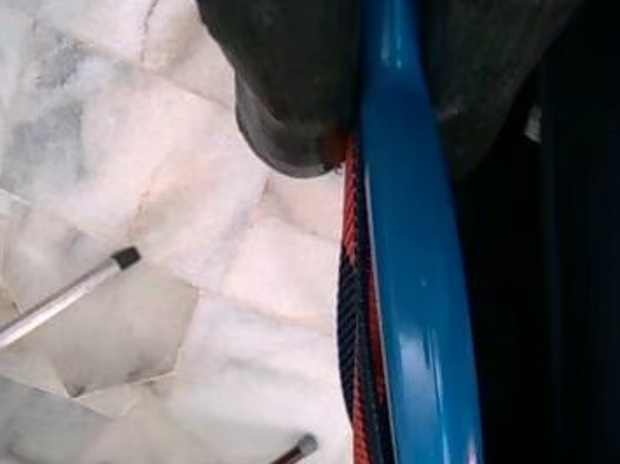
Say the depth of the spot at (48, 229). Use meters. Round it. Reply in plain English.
Measured from the camera, the spot at (48, 229) is 1.01 m away.
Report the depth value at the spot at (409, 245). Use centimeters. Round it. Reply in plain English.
The estimated depth of the spot at (409, 245) from the camera is 6 cm.
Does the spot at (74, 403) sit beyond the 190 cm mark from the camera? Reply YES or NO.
NO.
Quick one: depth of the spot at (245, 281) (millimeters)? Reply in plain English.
Looking through the camera, the spot at (245, 281) is about 963 mm away.
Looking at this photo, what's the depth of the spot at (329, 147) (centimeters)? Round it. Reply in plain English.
The depth of the spot at (329, 147) is 8 cm.
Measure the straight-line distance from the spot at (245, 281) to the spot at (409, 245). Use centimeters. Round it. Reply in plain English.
Taking depth into account, the spot at (245, 281) and the spot at (409, 245) are 91 cm apart.
